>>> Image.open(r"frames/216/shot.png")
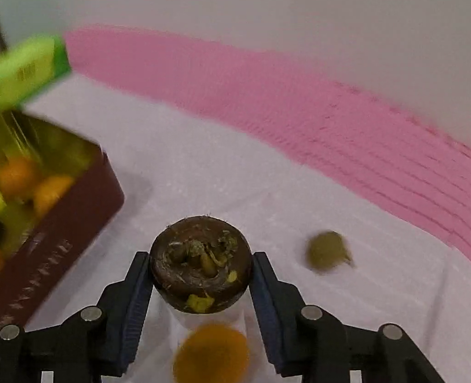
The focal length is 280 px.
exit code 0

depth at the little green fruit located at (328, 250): 16.1cm
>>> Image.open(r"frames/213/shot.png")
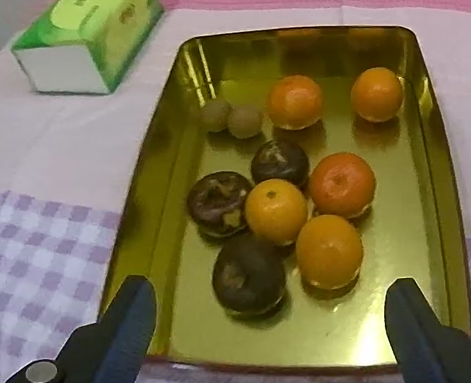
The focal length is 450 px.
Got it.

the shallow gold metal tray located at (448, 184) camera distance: 22.6cm
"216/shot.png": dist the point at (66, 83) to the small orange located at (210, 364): 37.1cm
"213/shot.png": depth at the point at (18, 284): 27.7cm
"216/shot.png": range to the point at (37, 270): 13.9cm
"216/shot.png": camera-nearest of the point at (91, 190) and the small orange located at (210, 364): The small orange located at (210, 364)
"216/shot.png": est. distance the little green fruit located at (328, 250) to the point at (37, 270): 17.8cm
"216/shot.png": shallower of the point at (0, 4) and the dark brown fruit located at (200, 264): The dark brown fruit located at (200, 264)
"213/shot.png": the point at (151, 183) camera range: 27.6cm
